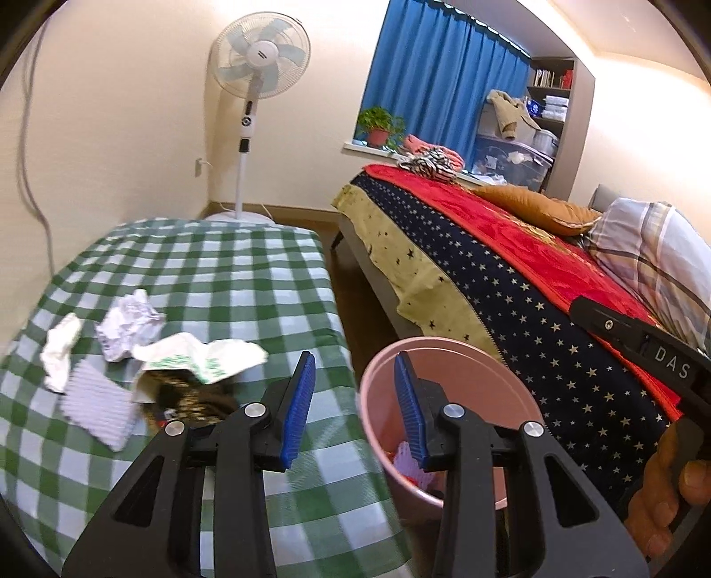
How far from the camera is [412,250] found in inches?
24.86

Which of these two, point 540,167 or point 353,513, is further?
point 540,167

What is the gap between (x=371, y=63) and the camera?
1152 mm

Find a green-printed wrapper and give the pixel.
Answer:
(200,358)

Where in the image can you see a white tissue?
[60, 351]

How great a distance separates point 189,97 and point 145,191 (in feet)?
1.485

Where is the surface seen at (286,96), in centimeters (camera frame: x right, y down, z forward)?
(-36.6, -102.5, 115.0)

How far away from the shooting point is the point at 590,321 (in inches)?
4.77

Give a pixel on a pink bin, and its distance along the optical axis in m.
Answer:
(449, 369), 0.384 m

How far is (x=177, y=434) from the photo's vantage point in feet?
0.195

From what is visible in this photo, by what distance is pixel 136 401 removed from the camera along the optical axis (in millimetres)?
150

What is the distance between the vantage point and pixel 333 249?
1357mm

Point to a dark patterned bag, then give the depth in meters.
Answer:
(191, 400), 0.172 meters

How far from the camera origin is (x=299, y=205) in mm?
1549

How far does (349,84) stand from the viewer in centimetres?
120.1

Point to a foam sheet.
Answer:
[95,408]

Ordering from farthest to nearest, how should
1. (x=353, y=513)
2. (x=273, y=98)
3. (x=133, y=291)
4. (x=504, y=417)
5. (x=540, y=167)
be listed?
(x=540, y=167) → (x=273, y=98) → (x=504, y=417) → (x=133, y=291) → (x=353, y=513)

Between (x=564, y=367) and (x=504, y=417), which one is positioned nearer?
(x=564, y=367)

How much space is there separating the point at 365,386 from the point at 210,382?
155mm

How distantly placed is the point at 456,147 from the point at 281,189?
5.568ft

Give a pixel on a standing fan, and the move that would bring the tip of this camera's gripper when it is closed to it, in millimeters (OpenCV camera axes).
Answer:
(253, 102), offset (-470, -895, 845)

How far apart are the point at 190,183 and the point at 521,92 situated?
3111mm

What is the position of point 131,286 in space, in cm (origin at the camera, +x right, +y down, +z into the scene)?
(-32.3, -0.5, 29.7)
